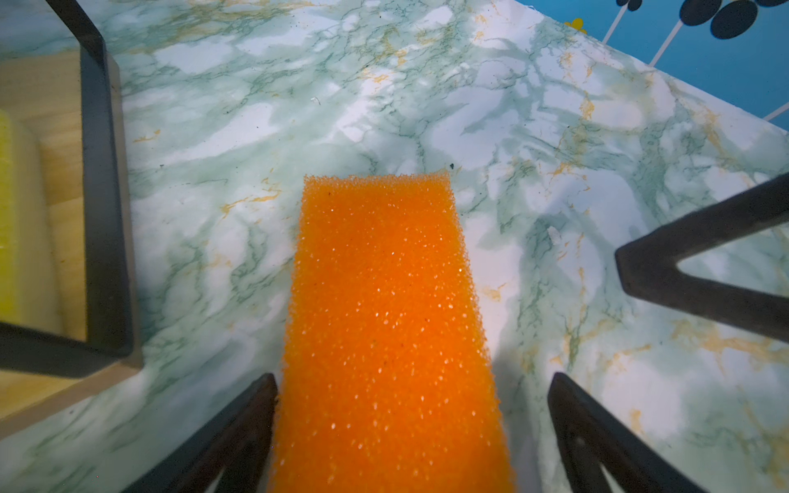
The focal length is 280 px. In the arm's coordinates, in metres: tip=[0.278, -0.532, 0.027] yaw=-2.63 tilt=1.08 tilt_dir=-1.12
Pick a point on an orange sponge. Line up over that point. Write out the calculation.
Orange sponge: pixel (390, 416)
Going straight down, the gripper lands at: (410, 389)
Gap right in the picture ≈ -0.007 m
Gap up in the picture ≈ -0.008 m
Picture right, in the arm's axes = (cos(yaw), sin(yaw)) = (cos(-2.63), sin(-2.63)) = (-0.872, -0.490)
Picture up, in the arm's axes = (-sin(yaw), cos(yaw)) = (0.490, -0.872)
Move = gap right × picture right + gap up × picture up = -0.007 × (-0.872, -0.490) + (-0.008) × (0.490, -0.872) = (0.002, 0.010) m
New position = tip + move = (0.278, -0.532) + (0.002, 0.010) = (0.280, -0.522) m
Distance to move = √(0.002² + 0.010²) = 0.010 m
Lined up before the move (within 0.02 m)? 0.010 < 0.02, so yes
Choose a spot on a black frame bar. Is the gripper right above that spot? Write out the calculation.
Black frame bar: pixel (108, 204)
Going straight down, the gripper lands at: (410, 389)
Gap right in the picture ≈ -0.127 m
Gap up in the picture ≈ 0.064 m
Picture right, in the arm's axes = (cos(yaw), sin(yaw)) = (cos(-2.63), sin(-2.63)) = (-0.872, -0.490)
Picture up, in the arm's axes = (-sin(yaw), cos(yaw)) = (0.490, -0.872)
Move = gap right × picture right + gap up × picture up = -0.127 × (-0.872, -0.490) + 0.064 × (0.490, -0.872) = (0.142, 0.006) m
New position = tip + move = (0.278, -0.532) + (0.142, 0.006) = (0.420, -0.526) m
Distance to move = √(0.142² + 0.006²) = 0.142 m
Lined up (within 0.02 m)? 0.142 ≥ 0.02, so no
